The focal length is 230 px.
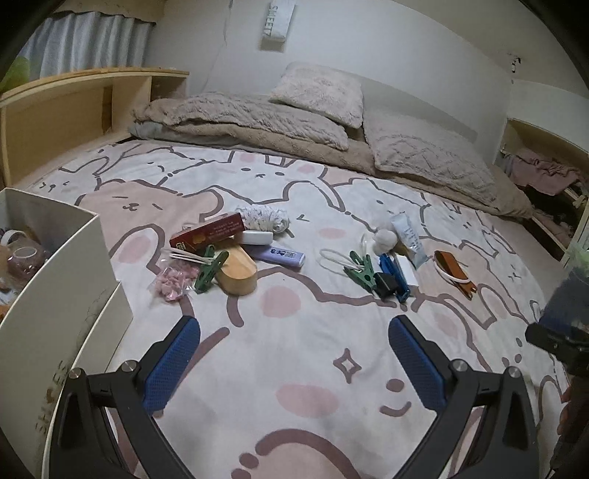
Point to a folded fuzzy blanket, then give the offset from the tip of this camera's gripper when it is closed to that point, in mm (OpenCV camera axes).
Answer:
(239,118), offset (-176, -491, 524)

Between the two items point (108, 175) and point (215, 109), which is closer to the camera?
point (108, 175)

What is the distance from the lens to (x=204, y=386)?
0.15 meters

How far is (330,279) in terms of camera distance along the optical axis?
271mm

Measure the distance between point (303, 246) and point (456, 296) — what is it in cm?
26.2

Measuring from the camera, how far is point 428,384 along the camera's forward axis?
6.3 centimetres

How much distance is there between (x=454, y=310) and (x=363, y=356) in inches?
7.33

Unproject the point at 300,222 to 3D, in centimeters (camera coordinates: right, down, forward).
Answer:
(1.4, -4.9, 36.4)

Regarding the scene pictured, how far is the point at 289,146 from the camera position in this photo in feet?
2.26

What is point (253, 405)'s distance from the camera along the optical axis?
0.468 feet

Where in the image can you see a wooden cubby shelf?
(74, 107)

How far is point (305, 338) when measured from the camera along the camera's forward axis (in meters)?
0.20

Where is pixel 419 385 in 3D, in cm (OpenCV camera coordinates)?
(5.1, 5.3, 6.8)

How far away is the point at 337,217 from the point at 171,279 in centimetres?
29.2

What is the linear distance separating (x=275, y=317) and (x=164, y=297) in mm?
121

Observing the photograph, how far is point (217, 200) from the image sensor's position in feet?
1.29

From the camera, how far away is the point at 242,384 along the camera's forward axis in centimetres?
15.5

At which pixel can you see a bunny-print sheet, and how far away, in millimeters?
(294, 331), 207 millimeters

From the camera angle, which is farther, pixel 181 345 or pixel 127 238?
pixel 127 238

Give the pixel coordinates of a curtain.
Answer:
(92, 40)

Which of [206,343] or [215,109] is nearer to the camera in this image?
[206,343]
